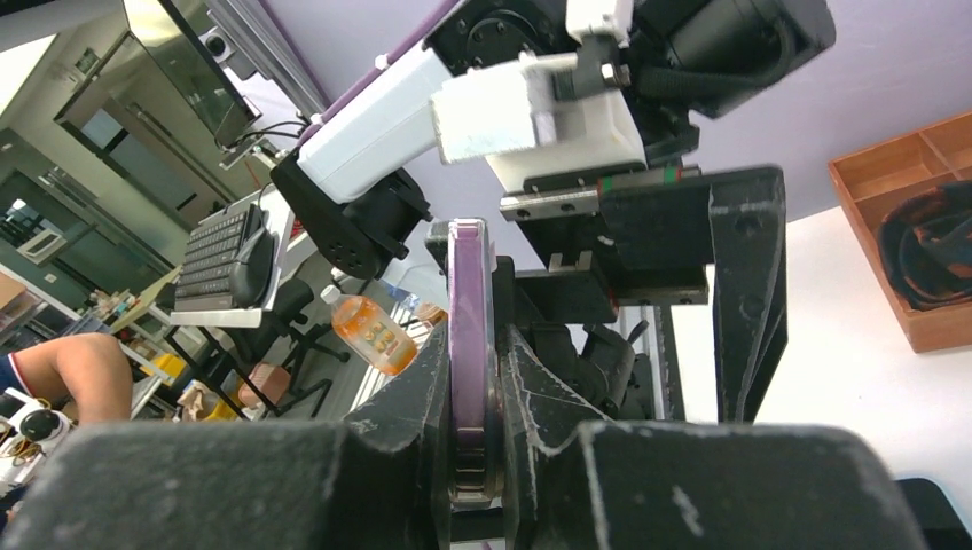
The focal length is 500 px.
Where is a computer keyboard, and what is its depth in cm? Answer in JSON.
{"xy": [217, 237], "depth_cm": 73.5}
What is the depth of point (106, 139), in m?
4.610
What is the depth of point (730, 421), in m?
0.184
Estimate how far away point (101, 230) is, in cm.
485.3
